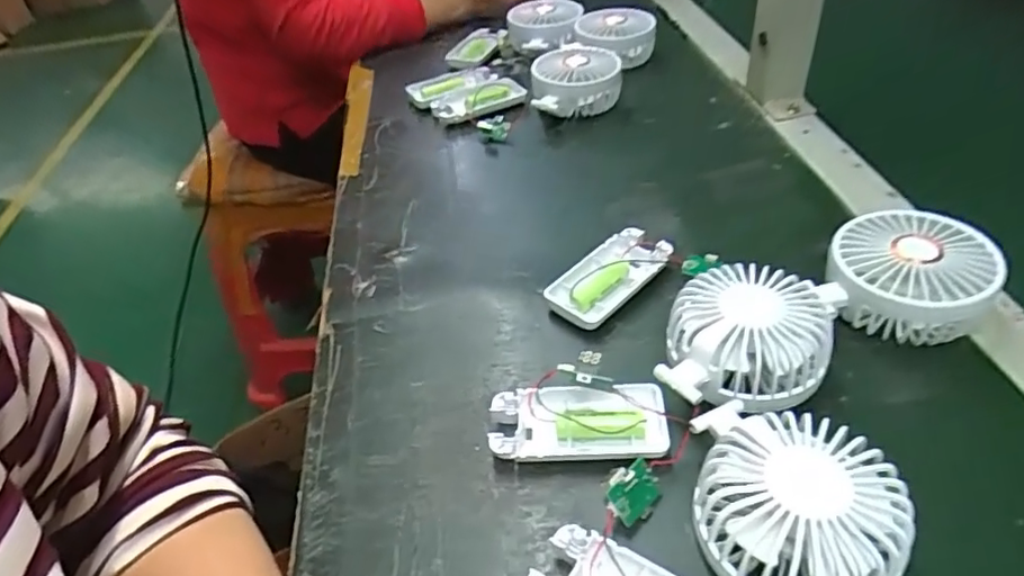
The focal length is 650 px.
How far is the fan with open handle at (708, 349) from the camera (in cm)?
36.5
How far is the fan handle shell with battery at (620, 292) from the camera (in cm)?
44.8
